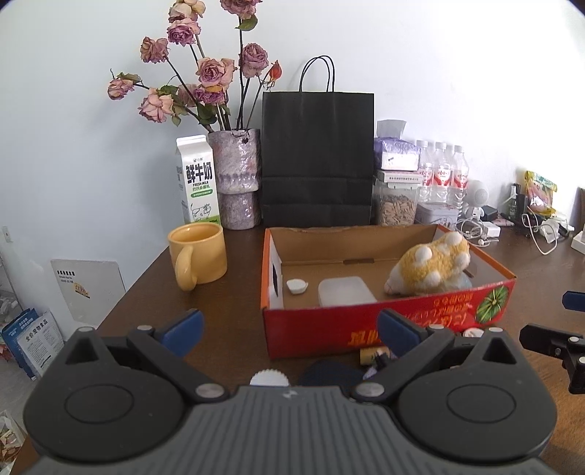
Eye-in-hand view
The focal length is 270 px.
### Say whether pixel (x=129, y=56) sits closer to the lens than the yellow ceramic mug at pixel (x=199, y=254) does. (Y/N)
N.

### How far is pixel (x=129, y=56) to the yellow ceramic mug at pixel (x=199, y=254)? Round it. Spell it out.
Sixty-nine centimetres.

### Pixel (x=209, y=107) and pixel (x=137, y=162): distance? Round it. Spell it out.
Thirty-three centimetres.

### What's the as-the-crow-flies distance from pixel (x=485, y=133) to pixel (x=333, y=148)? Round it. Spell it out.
Fifty-three centimetres.

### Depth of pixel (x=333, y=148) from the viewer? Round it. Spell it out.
Fifty-eight centimetres.

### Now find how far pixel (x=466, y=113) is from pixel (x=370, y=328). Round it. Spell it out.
Seventy-four centimetres.

